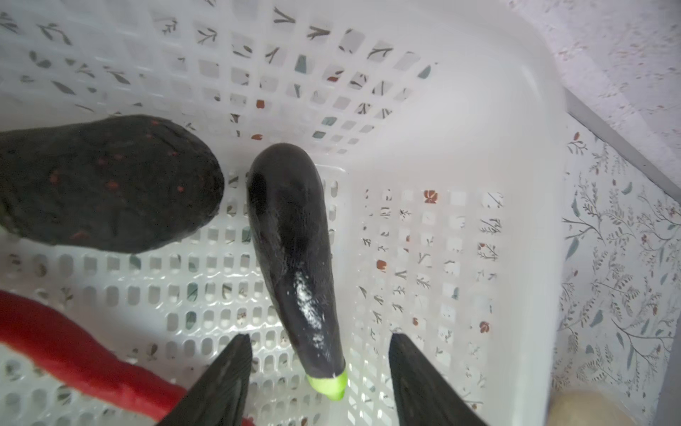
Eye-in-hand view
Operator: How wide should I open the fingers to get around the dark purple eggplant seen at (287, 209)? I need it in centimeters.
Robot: About 3.7 cm
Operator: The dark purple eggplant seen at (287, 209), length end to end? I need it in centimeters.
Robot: About 13.4 cm
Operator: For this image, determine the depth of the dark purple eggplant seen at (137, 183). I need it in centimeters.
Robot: About 8.3 cm
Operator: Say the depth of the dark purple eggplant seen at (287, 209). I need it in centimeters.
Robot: About 11.6 cm
